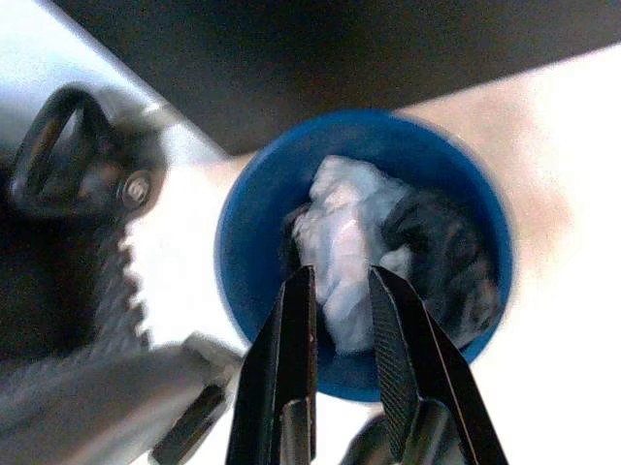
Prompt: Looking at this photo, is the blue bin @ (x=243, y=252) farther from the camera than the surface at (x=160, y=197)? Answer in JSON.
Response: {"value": false}

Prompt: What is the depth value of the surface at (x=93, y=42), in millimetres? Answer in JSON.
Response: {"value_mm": 390}

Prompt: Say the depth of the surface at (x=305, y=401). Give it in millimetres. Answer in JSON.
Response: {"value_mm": 65}

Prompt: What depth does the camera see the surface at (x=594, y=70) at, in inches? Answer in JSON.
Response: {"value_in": 25.0}

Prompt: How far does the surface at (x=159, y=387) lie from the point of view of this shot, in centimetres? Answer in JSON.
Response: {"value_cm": 31.6}

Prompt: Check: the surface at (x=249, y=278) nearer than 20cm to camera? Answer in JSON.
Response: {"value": false}

